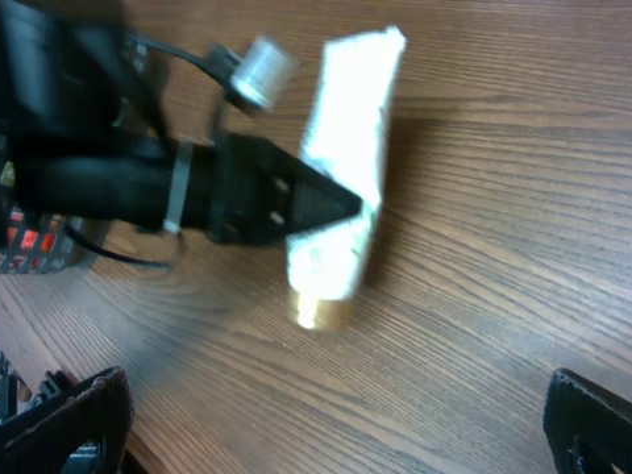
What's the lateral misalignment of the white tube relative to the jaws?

0.005m right

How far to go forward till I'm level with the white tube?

0.233m

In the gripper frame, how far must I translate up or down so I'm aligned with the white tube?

0.005m up

